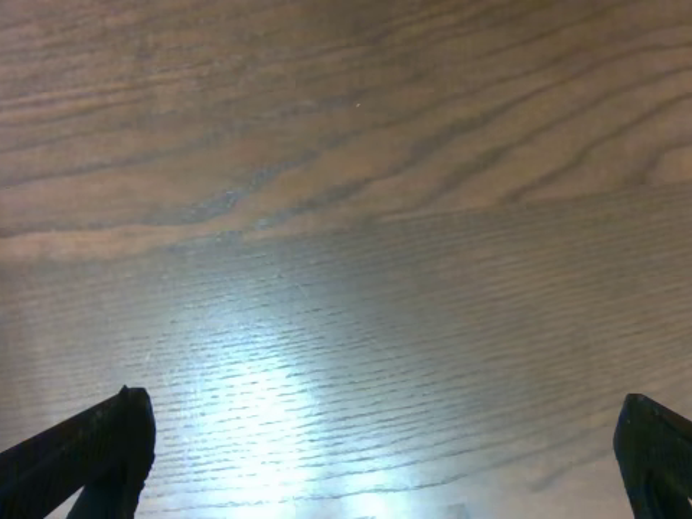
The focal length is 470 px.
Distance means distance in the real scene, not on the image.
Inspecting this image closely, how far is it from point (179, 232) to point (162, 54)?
0.089 meters

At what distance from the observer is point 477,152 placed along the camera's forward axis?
23.8 cm

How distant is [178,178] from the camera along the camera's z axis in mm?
250

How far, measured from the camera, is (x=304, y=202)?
249mm

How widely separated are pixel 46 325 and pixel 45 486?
23.4 centimetres

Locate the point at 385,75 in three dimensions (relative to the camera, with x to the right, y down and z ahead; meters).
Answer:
(0.020, -0.092, 0.233)

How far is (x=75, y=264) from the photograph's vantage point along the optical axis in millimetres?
262

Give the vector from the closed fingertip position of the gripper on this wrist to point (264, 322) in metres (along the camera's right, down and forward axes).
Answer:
(-0.052, 0.000, 0.169)

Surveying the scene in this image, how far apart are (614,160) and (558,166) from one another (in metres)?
0.030

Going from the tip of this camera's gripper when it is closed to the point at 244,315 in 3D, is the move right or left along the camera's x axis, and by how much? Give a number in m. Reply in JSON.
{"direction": "left", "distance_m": 0.063}

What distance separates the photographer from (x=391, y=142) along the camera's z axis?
0.240 metres

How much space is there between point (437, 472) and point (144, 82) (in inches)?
10.58

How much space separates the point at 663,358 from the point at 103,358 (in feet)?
1.050

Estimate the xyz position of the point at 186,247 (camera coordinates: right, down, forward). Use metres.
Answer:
(-0.084, -0.007, 0.257)

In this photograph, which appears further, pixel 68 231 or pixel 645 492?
pixel 68 231

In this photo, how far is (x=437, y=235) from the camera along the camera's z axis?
0.248 metres

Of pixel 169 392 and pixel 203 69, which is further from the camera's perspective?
pixel 169 392

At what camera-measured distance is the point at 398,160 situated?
0.241m

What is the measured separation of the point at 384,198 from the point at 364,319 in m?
0.068

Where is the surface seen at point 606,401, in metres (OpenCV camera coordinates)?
(0.153, 0.084, 0.263)

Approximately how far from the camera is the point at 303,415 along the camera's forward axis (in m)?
0.274

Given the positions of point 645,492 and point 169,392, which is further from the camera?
point 169,392

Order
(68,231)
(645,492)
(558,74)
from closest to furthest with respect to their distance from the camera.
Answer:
1. (645,492)
2. (558,74)
3. (68,231)

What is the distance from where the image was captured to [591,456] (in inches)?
10.65

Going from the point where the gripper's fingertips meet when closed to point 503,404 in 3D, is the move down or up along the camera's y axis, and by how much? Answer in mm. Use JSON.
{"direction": "down", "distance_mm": 50}

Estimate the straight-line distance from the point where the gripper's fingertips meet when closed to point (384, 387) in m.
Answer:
0.178

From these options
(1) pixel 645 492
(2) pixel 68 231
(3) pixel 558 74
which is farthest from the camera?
(2) pixel 68 231
